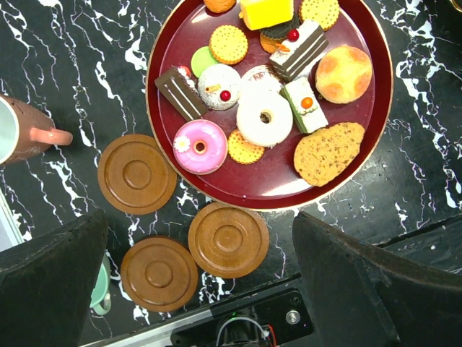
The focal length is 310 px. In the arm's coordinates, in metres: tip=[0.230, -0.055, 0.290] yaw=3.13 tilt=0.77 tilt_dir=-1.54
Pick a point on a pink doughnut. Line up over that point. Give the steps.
Pink doughnut: pixel (199, 144)
Going straight down, the gripper lands at: (210, 170)
Error right in the image ≈ -0.013 m
Error up in the image ≈ 0.033 m
Image right, in the arm's axes = (cos(yaw), sin(yaw)) = (cos(3.13), sin(3.13)) = (-1.000, 0.012)
Image up, in the arm's axes = (-sin(yaw), cos(yaw)) = (-0.012, -1.000)
Move = error right × image right + error up × image up = -0.013 × (-1.000, 0.012) + 0.033 × (-0.012, -1.000) = (0.013, -0.033) m
New position = tip + move = (0.230, -0.055) + (0.013, -0.033) = (0.243, -0.088) m
Distance to move = √(0.013² + (-0.033)²) = 0.035 m
Lined up before moving (within 0.02 m)? 0.035 ≥ 0.02, so no
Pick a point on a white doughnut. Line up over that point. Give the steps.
White doughnut: pixel (261, 103)
Going straight down, the gripper lands at: (210, 170)
Error right in the image ≈ 0.061 m
Error up in the image ≈ 0.083 m
Image right, in the arm's axes = (cos(yaw), sin(yaw)) = (cos(3.13), sin(3.13)) = (-1.000, 0.012)
Image up, in the arm's axes = (-sin(yaw), cos(yaw)) = (-0.012, -1.000)
Move = error right × image right + error up × image up = 0.061 × (-1.000, 0.012) + 0.083 × (-0.012, -1.000) = (-0.062, -0.082) m
New position = tip + move = (0.230, -0.055) + (-0.062, -0.082) = (0.168, -0.137) m
Distance to move = √((-0.062)² + (-0.082)²) = 0.103 m
Lined up before moving (within 0.02 m)? 0.103 ≥ 0.02, so no
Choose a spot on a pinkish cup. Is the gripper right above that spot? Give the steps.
Pinkish cup: pixel (1, 131)
Going straight down, the gripper lands at: (210, 170)
Error right in the image ≈ -0.250 m
Error up in the image ≈ 0.048 m
Image right, in the arm's axes = (cos(yaw), sin(yaw)) = (cos(3.13), sin(3.13)) = (-1.000, 0.012)
Image up, in the arm's axes = (-sin(yaw), cos(yaw)) = (-0.012, -1.000)
Move = error right × image right + error up × image up = -0.250 × (-1.000, 0.012) + 0.048 × (-0.012, -1.000) = (0.249, -0.051) m
New position = tip + move = (0.230, -0.055) + (0.249, -0.051) = (0.479, -0.106) m
Distance to move = √(0.249² + (-0.051)²) = 0.254 m
Lined up (within 0.02 m)? 0.254 ≥ 0.02, so no
